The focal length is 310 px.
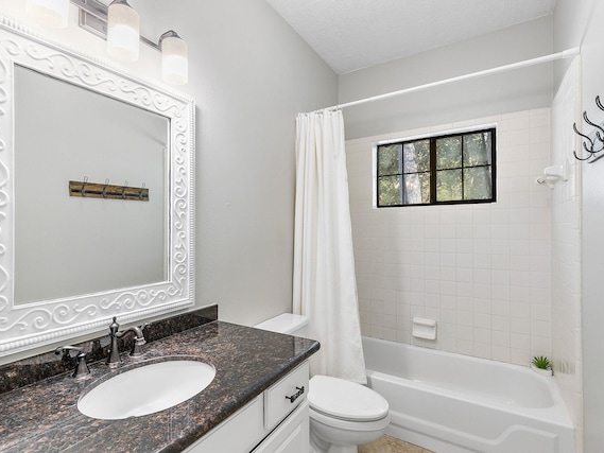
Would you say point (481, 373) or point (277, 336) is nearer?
point (277, 336)

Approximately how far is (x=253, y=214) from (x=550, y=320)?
2.08 metres

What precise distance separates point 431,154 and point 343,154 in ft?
2.99

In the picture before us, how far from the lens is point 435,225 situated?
2.48 m

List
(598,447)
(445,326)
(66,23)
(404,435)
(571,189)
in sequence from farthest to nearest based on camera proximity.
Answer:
(445,326) → (404,435) → (571,189) → (598,447) → (66,23)

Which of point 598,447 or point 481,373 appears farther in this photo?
point 481,373

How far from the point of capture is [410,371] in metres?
2.51

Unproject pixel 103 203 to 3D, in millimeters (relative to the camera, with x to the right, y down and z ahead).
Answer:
(-733, -86, 1149)

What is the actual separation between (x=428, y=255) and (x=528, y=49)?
160 cm

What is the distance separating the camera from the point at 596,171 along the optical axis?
122cm

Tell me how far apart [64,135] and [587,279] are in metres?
2.11

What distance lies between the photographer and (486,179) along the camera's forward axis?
2.37 m

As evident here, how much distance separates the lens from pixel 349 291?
2067 mm

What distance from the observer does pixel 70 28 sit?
104 cm

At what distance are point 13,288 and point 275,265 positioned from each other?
1328 mm

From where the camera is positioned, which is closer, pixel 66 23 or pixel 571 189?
pixel 66 23

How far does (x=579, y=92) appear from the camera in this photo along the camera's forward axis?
147cm

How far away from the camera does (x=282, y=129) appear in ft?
6.96

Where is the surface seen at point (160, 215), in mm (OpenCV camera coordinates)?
(-600, -45, 1325)

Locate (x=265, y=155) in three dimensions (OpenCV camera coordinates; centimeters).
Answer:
(-23, -45, 196)

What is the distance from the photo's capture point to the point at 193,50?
1486 millimetres

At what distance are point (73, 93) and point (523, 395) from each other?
2.93 metres

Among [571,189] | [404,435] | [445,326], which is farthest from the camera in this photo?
[445,326]
